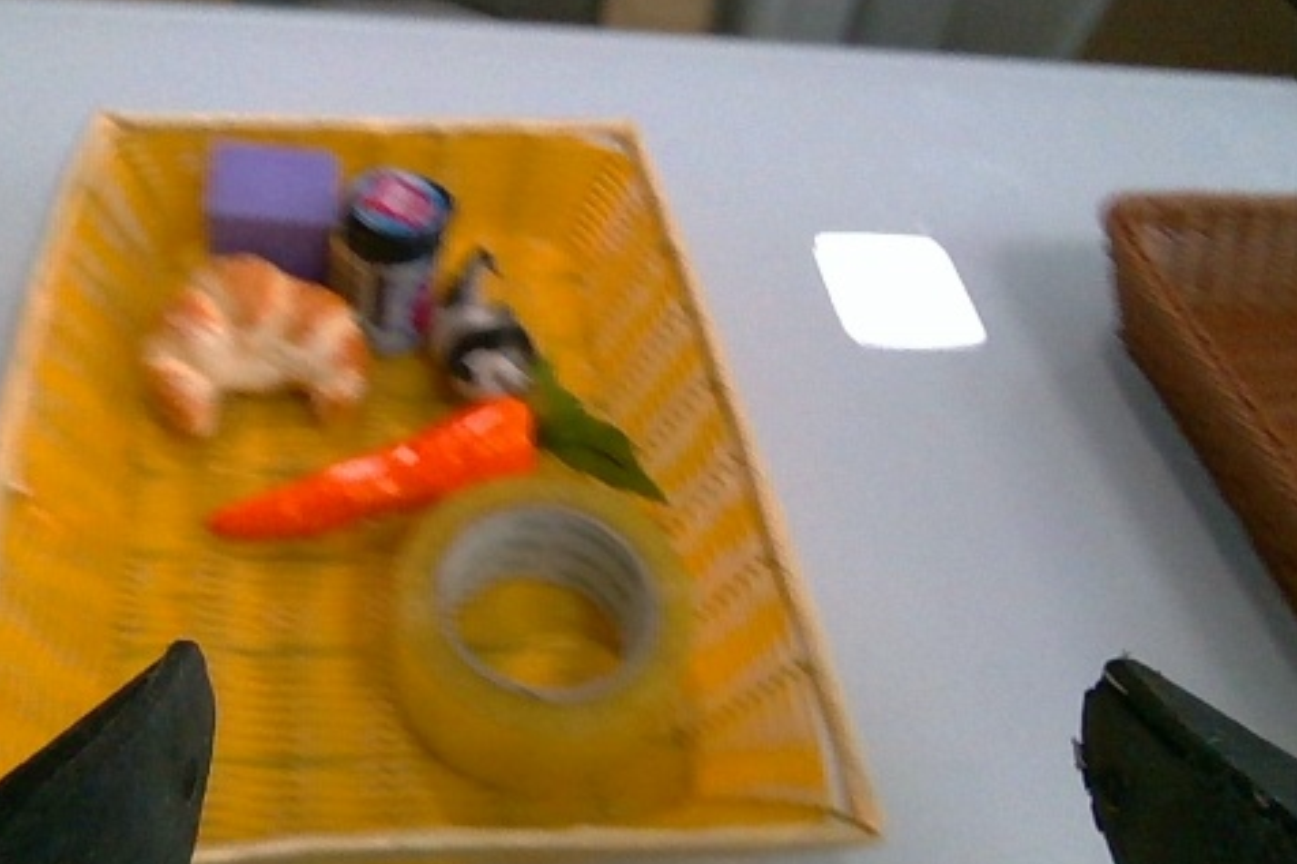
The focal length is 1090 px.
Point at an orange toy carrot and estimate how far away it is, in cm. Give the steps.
Position in the image: (489, 440)
Opposite edges: (213, 531), (534, 426)
Size in the image = sqrt((534 - 213)^2 + (531 - 426)^2) = 338 px
True size: about 13.7 cm
Depth = focal length * true size / size in the image = 1090 * 13.7 / 338 = 44.2 cm
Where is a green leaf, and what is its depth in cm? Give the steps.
Position in the image: (589, 445)
Opposite edges: (531, 393), (647, 497)
Size in the image = sqrt((647 - 531)^2 + (497 - 393)^2) = 156 px
True size: about 6.8 cm
Depth = focal length * true size / size in the image = 1090 * 6.8 / 156 = 47.5 cm
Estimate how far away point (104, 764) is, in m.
0.081
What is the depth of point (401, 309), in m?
0.493
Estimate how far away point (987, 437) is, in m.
0.551
